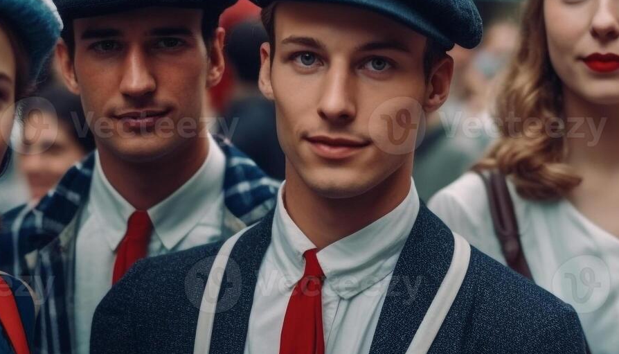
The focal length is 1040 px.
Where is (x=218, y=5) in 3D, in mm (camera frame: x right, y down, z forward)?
(-241, -454, 2758)

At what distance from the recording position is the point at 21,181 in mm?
7025

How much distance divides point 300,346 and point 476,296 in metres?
0.38

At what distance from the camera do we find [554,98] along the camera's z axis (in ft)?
10.2

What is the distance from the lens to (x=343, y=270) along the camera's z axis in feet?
7.03

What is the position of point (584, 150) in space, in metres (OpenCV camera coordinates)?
(0.80, -0.08, 3.00)

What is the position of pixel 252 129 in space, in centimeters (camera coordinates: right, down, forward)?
(-27, -22, 490)

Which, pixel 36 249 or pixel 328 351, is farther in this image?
pixel 36 249

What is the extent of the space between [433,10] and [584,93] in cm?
93

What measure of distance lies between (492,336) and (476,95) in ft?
16.2

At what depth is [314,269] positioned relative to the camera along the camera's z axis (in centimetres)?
215

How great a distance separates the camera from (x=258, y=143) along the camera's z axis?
16.0 feet

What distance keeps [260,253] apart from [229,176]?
2.40ft

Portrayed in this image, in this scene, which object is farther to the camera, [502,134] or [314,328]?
[502,134]

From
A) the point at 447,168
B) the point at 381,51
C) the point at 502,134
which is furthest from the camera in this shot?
the point at 447,168

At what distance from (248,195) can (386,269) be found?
0.82 m

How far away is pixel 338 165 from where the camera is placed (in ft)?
6.79

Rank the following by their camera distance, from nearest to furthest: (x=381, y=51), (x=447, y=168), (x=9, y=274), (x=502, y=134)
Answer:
(x=381, y=51), (x=9, y=274), (x=502, y=134), (x=447, y=168)

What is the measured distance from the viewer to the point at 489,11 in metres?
15.7

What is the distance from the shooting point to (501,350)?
6.72 ft

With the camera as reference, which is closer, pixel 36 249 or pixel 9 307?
pixel 9 307

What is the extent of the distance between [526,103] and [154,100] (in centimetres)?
113

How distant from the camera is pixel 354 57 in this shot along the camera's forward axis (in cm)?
207
